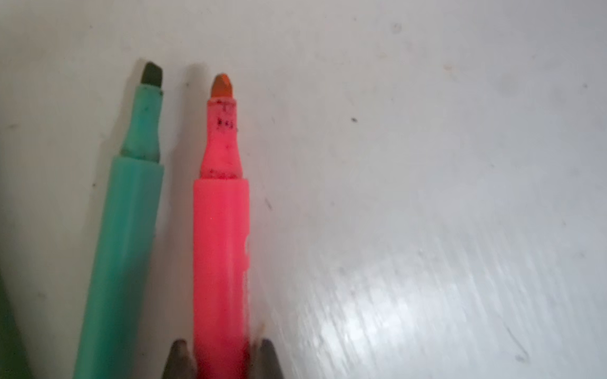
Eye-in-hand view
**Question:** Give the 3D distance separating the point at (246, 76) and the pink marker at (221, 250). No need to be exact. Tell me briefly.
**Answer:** About 5 centimeters apart.

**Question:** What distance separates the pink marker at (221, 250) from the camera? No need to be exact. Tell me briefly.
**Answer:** I'd say 8 centimeters.

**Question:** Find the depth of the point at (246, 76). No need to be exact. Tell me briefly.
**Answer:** 10 centimeters.

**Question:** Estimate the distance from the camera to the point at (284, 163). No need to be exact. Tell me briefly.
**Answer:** 11 centimeters, roughly.

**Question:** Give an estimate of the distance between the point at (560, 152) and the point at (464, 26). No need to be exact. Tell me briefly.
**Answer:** That's roughly 5 centimeters.

